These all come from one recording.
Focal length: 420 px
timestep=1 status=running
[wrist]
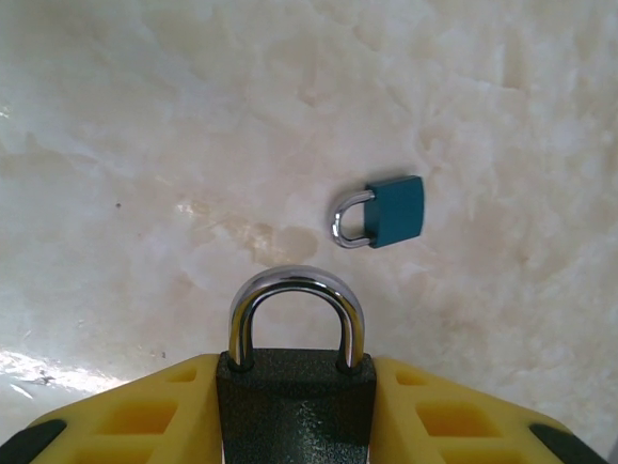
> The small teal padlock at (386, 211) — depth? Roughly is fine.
0.24 m.
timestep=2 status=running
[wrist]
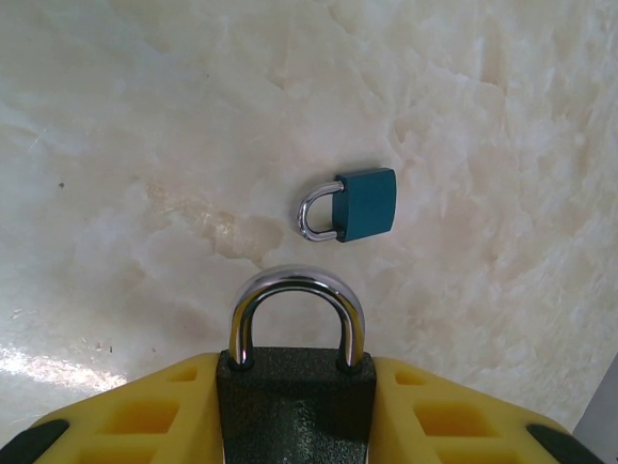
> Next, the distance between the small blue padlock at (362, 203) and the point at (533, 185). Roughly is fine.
0.19 m.
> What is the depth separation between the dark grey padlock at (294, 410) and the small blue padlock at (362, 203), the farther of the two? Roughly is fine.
0.14 m.
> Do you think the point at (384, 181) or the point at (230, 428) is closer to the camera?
The point at (230, 428).
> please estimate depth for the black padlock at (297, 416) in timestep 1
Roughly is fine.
0.08 m.
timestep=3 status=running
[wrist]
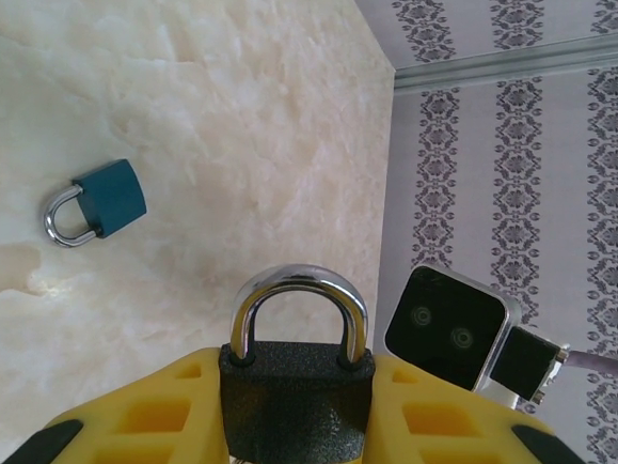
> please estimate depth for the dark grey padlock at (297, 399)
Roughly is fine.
0.08 m.
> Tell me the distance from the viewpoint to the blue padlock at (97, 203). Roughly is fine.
0.23 m.
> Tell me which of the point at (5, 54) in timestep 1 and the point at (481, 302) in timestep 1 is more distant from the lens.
The point at (481, 302) in timestep 1.
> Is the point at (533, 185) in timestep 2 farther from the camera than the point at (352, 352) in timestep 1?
Yep.
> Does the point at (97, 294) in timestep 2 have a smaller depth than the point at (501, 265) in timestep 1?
Yep.
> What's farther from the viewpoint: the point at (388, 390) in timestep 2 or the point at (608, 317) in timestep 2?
The point at (608, 317) in timestep 2.
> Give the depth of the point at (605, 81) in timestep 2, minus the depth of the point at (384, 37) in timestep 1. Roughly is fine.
0.13 m.
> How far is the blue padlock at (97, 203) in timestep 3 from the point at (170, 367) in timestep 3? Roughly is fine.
0.18 m.
